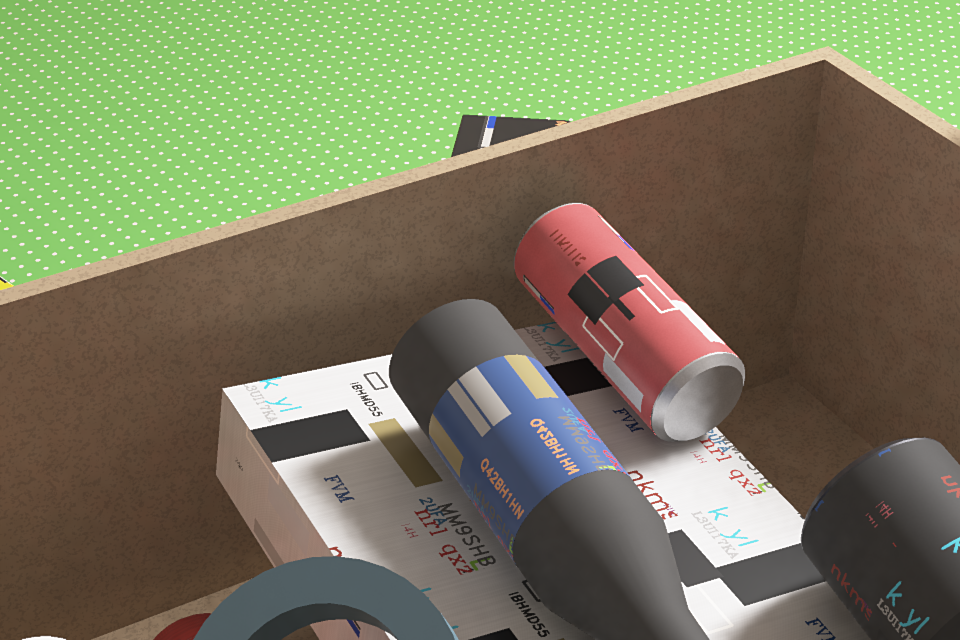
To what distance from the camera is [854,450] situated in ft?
3.474

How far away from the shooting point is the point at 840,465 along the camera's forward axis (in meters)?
1.048

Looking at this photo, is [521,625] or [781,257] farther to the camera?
[781,257]

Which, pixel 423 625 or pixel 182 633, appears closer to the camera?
pixel 423 625

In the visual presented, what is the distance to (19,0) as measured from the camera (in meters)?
3.687

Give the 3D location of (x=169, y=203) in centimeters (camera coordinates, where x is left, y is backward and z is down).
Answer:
(52.2, -305.4, -19.6)

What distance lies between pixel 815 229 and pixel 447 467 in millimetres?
327

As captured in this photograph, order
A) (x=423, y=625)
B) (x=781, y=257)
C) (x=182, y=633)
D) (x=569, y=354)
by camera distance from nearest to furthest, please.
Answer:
(x=423, y=625)
(x=182, y=633)
(x=569, y=354)
(x=781, y=257)

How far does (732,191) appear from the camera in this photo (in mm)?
1008

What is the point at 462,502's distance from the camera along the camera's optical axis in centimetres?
80.6

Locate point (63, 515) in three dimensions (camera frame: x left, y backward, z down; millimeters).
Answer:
(204, -889, 96)

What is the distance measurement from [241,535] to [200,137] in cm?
234.7

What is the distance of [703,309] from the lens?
104.7cm

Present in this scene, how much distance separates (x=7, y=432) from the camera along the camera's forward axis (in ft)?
2.778

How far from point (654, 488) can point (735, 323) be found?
0.256m

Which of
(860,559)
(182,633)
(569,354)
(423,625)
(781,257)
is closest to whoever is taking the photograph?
(423,625)

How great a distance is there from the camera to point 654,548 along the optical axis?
720mm

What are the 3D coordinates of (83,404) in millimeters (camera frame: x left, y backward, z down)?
(188, -860, 40)

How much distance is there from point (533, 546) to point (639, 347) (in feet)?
0.497

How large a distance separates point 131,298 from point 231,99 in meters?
2.549

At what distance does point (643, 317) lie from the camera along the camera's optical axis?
2.807 feet

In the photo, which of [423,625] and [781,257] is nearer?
[423,625]

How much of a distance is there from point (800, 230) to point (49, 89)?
2.556 m
